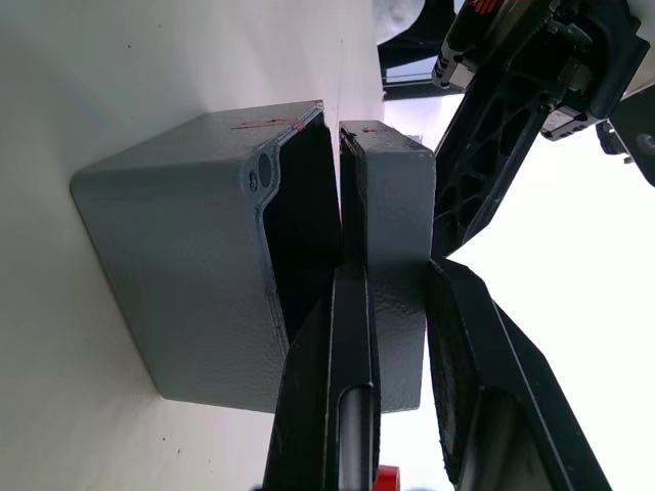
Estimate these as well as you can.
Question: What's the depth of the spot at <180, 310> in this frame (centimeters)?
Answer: around 9.4 cm

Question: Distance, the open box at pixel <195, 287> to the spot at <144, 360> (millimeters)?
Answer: around 32 mm

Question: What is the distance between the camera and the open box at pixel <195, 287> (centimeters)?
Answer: around 9.0 cm

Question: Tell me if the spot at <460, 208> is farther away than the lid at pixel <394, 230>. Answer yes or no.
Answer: yes

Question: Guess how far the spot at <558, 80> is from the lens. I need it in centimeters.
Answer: around 12.3 cm

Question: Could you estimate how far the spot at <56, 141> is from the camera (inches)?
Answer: around 3.3 in

